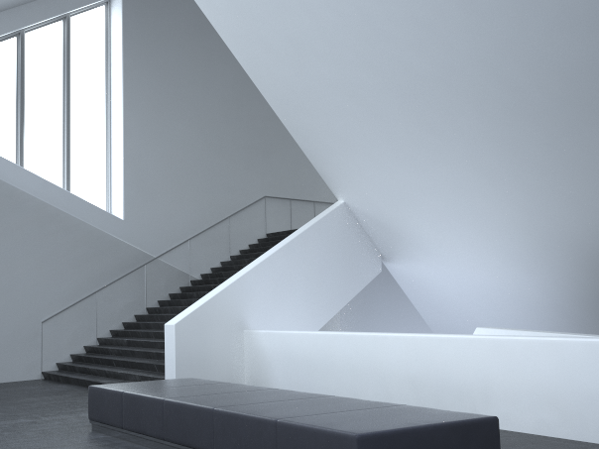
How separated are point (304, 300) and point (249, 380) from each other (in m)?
2.54

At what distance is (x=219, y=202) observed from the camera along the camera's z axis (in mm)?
24438

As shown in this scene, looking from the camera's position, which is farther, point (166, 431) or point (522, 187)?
point (522, 187)

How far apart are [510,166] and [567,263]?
2413mm

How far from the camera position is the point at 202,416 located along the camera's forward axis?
8715mm

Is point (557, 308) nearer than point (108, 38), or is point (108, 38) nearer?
point (557, 308)

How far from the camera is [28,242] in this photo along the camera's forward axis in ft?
64.9

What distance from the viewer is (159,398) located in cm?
959

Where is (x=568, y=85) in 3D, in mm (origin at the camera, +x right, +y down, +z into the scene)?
(3191, -1648, 10430)

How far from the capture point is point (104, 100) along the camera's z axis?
22430mm

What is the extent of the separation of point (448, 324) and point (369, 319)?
18.1 feet

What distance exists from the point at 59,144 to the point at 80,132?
2.41 feet

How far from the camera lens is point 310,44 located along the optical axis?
14.0 metres

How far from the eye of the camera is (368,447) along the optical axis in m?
6.68

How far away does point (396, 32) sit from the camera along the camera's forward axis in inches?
471

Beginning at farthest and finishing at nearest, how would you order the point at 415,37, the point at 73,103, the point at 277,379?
the point at 73,103 → the point at 277,379 → the point at 415,37

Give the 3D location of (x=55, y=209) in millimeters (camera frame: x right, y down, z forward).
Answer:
(-5690, -348, 20374)

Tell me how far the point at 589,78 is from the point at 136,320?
14.5 metres

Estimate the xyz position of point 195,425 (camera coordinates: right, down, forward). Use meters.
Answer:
(-1.04, 2.01, 8.83)

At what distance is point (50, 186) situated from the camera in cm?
2031

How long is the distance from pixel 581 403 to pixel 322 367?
4895 millimetres

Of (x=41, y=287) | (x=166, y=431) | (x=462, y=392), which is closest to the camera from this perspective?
(x=166, y=431)
